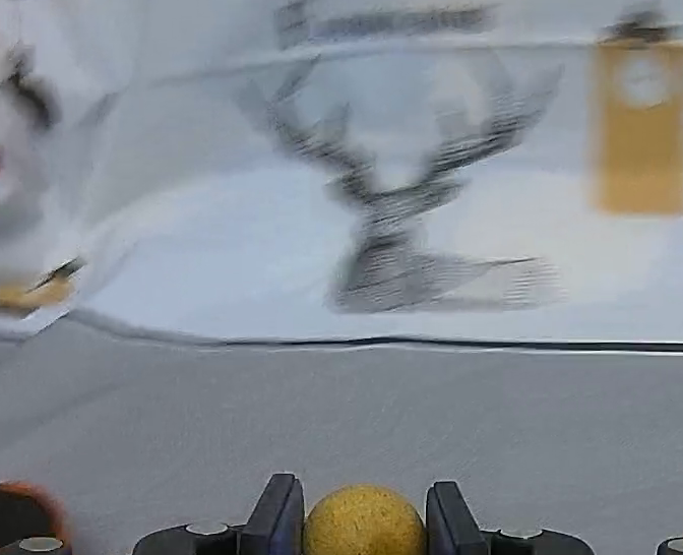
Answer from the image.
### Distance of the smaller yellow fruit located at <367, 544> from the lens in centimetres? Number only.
12.1

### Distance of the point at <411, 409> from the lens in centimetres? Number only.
32.9

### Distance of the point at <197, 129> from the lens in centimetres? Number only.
50.2

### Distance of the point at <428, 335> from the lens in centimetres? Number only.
36.8

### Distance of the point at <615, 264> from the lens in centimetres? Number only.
39.4

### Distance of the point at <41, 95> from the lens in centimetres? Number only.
48.9

